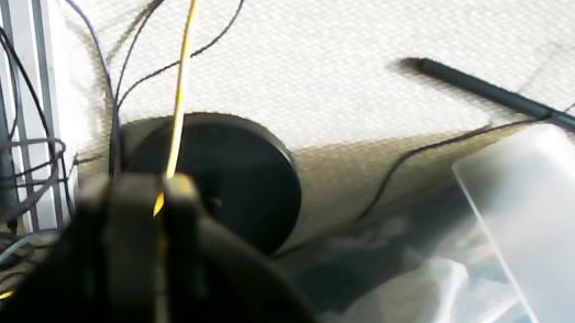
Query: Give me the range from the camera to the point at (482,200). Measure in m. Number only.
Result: 0.695
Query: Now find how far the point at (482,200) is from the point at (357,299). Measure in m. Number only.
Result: 0.165
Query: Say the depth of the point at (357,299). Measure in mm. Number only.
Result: 669
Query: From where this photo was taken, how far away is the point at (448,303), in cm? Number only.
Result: 61.4
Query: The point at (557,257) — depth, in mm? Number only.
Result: 588
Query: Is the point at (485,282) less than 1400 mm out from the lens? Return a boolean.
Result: true
